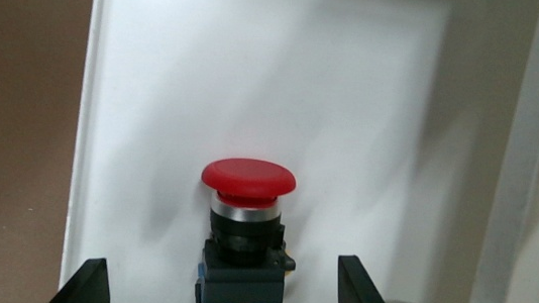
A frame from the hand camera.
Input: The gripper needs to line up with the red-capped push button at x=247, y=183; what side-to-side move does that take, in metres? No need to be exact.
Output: right by 0.01 metres
